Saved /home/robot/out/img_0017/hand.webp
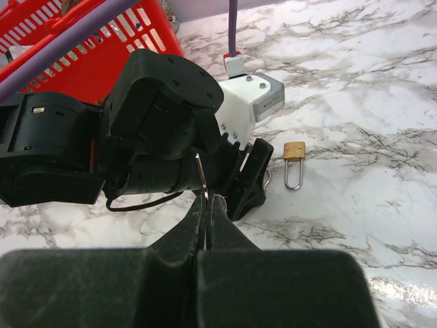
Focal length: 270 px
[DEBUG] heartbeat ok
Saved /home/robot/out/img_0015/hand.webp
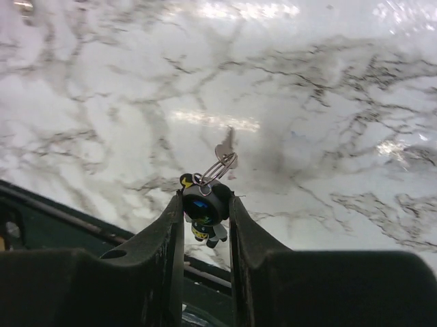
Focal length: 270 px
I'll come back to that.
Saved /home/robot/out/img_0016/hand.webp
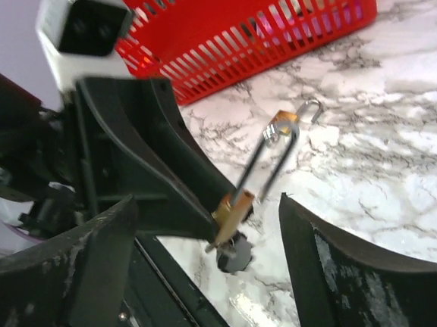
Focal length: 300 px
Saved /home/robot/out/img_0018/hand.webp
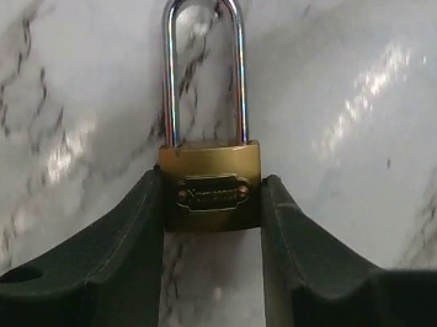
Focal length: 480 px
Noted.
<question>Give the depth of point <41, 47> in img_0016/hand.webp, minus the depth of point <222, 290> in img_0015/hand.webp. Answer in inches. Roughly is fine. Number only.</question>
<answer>14</answer>
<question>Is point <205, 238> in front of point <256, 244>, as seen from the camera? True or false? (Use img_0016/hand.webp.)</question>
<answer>true</answer>
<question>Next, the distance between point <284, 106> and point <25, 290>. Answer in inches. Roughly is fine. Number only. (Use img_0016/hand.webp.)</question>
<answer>17</answer>
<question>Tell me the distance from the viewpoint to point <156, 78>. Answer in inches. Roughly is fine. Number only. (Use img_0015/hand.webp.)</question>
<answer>9</answer>
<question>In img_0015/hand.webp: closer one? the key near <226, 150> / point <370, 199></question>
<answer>point <370, 199></answer>
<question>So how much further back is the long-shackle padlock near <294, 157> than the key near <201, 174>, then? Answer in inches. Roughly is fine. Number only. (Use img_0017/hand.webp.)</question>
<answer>5</answer>
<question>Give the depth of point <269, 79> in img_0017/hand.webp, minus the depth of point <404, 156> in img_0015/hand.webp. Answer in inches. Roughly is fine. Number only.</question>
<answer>4</answer>
